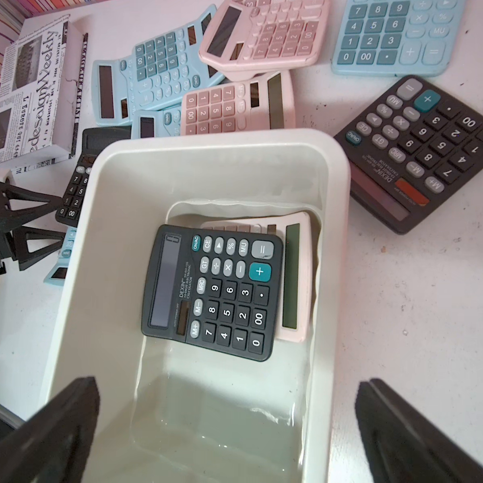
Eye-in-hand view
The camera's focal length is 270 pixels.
Q: Numbering the items starting from the image's right edge, which gets number 1, the blue calculator @ <397, 37> or the pink calculator @ <252, 104>?
A: The blue calculator.
Q: If the camera image were mistakenly flipped horizontally, would the blue calculator @ <397, 37> appear to the left or right of the gripper?
A: Left.
Q: With a dark bar growing down from the image's top, would the black calculator @ <211, 289> stay uncovered longer than the pink calculator @ <252, 104>?
A: Yes.
Q: Cropping away the lower part of the picture bit by bit, which of the black calculator @ <211, 289> or the blue calculator @ <397, 37> is the last to remain?
A: The blue calculator.
